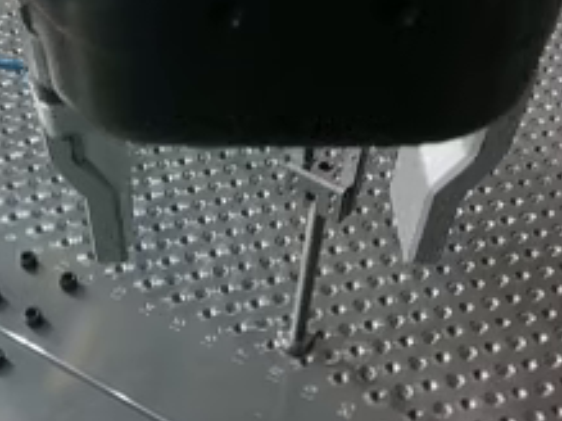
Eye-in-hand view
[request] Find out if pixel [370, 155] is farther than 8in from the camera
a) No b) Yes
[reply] b)
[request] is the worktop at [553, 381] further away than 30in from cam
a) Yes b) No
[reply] b)
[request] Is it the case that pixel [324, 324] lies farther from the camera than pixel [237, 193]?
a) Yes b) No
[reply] b)
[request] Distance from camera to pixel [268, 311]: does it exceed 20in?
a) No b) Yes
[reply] a)
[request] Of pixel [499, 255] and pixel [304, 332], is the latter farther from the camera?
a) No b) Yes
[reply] a)
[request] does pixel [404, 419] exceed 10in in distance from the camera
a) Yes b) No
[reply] a)
